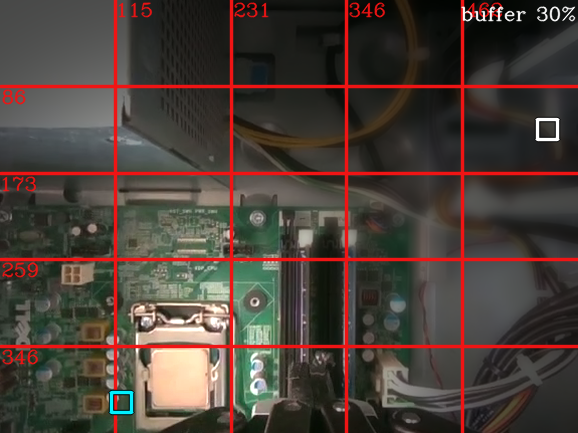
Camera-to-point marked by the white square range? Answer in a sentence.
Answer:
Its depth is about 13.4 cm.
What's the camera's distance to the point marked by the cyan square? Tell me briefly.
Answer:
Close to 20.1 cm.
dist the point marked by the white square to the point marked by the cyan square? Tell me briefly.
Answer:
22.4 cm or so.
